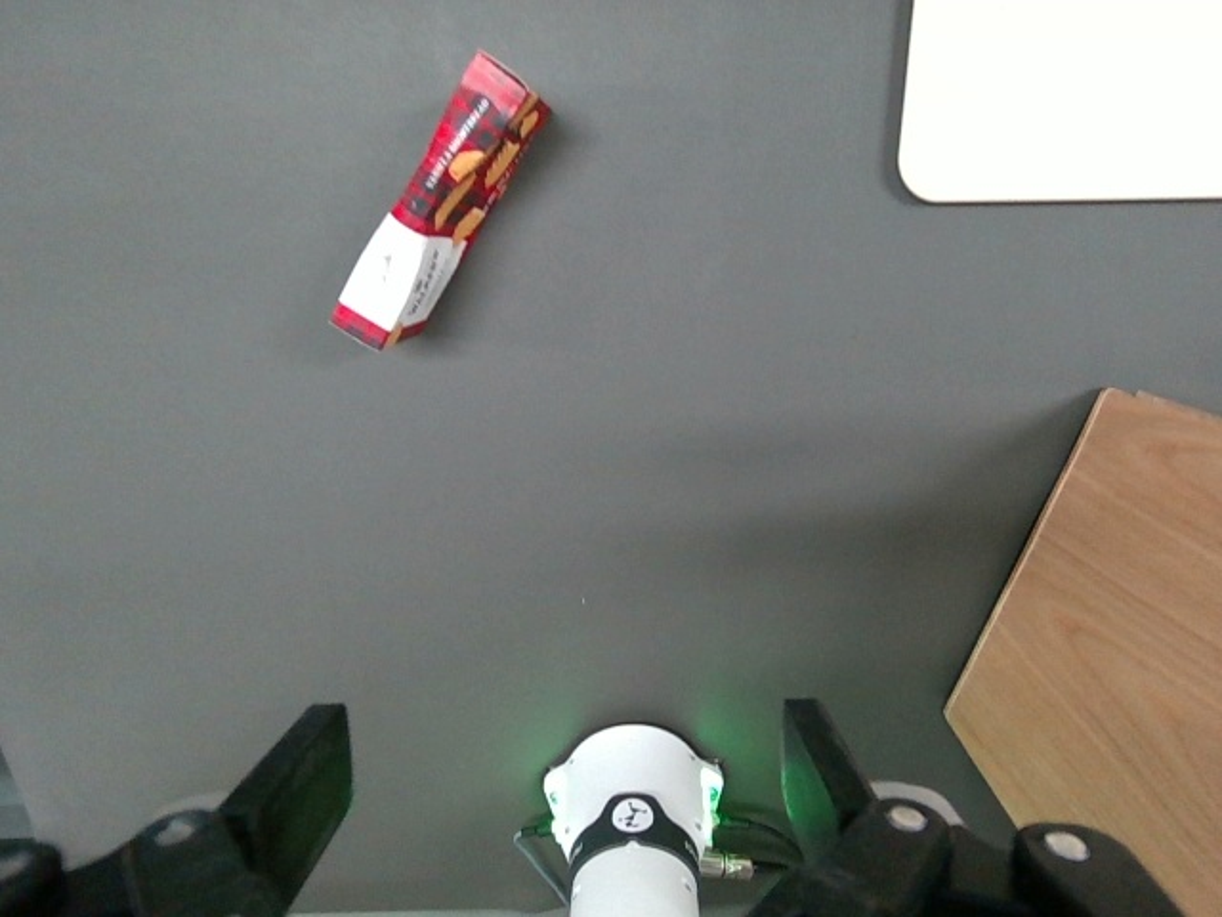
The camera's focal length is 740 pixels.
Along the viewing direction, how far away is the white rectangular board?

563 mm

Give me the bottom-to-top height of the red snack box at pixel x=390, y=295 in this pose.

100 mm

